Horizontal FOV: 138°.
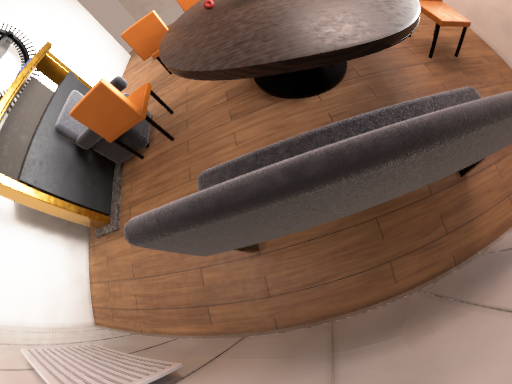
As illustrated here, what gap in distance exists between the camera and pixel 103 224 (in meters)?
1.79

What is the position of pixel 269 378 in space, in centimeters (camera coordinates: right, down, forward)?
(4.2, 58.4, 48.7)

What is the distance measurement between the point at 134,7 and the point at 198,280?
766.5 centimetres

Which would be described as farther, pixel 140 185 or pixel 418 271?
pixel 140 185

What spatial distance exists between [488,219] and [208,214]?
1.73 metres

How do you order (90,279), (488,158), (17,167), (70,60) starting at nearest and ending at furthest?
(488,158) < (17,167) < (90,279) < (70,60)

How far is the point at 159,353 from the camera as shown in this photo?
83.3 cm

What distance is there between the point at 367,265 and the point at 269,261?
0.60 metres

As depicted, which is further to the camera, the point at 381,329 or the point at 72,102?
the point at 72,102

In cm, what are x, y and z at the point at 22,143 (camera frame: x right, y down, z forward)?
(-224.6, -46.7, 111.3)

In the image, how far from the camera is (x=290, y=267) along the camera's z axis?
3.986ft

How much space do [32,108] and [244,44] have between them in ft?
7.70

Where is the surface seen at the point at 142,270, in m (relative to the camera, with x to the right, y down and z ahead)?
(-0.972, 0.672, 1.562)

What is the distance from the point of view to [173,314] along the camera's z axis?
4.412 ft

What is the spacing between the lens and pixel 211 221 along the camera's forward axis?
430 millimetres

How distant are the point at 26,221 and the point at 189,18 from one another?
8.052 feet

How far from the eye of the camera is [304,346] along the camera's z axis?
0.71 meters

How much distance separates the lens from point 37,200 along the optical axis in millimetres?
1084

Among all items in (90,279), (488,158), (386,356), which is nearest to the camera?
(386,356)

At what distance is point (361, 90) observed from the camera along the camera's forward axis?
1441 millimetres

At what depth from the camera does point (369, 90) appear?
141.8cm

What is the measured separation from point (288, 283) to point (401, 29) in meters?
1.49

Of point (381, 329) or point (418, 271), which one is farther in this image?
point (418, 271)
